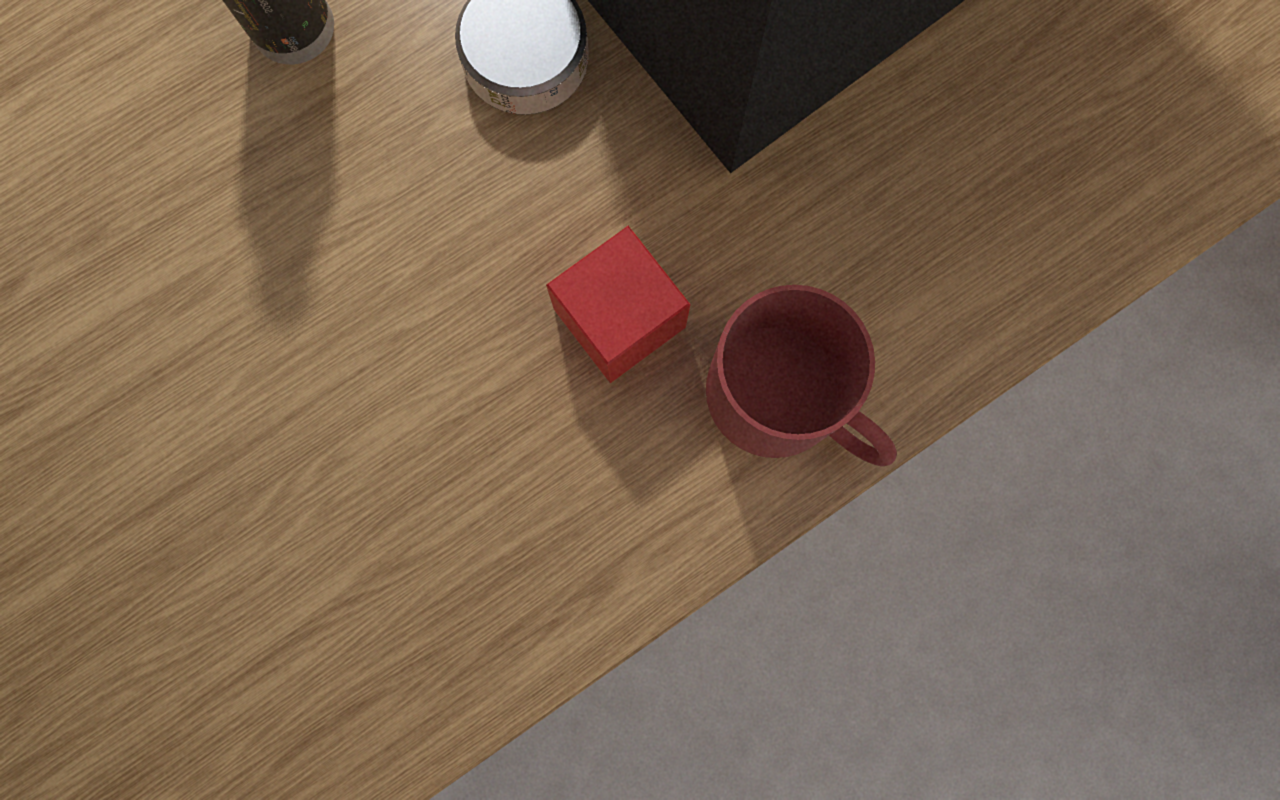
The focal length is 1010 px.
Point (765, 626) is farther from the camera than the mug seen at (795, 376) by 89.7 centimetres.
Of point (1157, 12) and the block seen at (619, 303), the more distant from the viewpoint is point (1157, 12).
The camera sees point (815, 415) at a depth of 64.1 centimetres.
